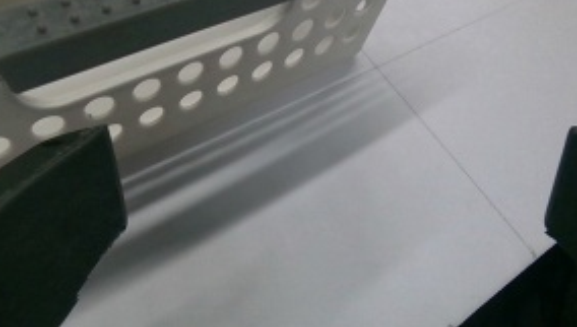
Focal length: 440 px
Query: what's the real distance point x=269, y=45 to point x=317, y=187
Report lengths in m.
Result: 0.057 meters
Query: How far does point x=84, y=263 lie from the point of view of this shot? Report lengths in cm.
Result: 7.8 centimeters
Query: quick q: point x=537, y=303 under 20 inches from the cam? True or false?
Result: true
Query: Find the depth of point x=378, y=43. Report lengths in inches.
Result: 8.3 inches
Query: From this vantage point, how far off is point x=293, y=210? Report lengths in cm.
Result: 16.7 centimeters
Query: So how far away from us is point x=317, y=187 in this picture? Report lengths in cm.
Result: 17.3 centimeters
